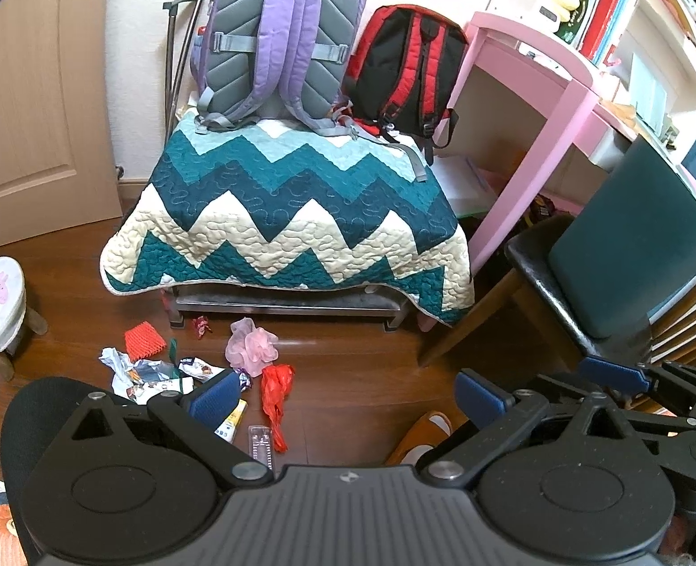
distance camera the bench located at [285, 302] Depth: 745 mm.
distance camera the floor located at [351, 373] Depth: 789 mm.
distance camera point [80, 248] Depth: 781 mm.
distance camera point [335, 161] Depth: 660 mm.
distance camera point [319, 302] Depth: 768 mm.
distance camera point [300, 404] Depth: 710 mm.
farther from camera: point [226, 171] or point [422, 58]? Point [422, 58], by depth.
